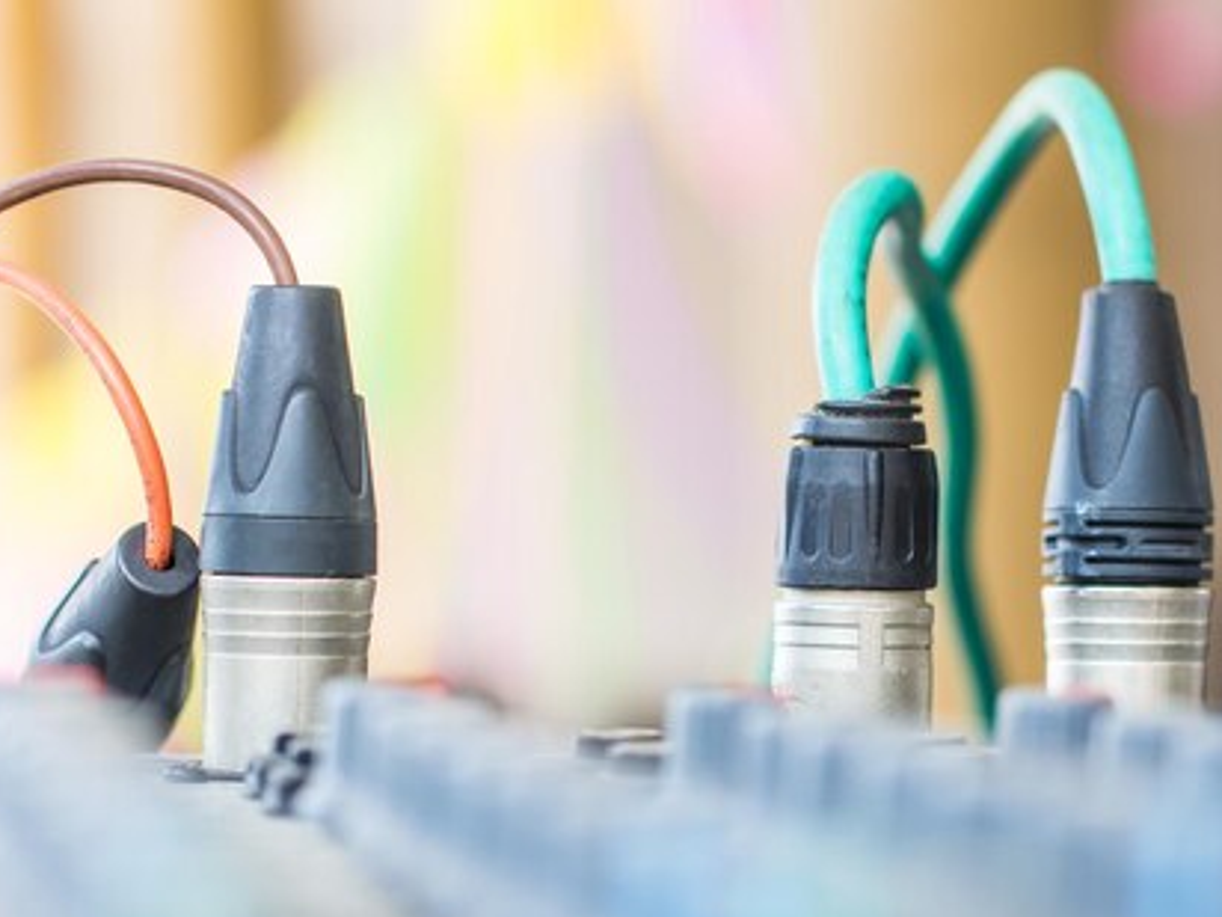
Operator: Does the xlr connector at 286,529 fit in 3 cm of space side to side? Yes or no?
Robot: Yes.
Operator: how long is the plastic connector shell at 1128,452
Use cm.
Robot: 3.4
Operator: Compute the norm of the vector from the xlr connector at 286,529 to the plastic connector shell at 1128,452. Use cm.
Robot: 9.6
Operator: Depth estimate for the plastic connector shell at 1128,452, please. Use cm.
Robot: 46.6
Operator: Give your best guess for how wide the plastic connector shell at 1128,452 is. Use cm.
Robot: 1.7
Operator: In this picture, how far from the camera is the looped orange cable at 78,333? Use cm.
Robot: 49.8
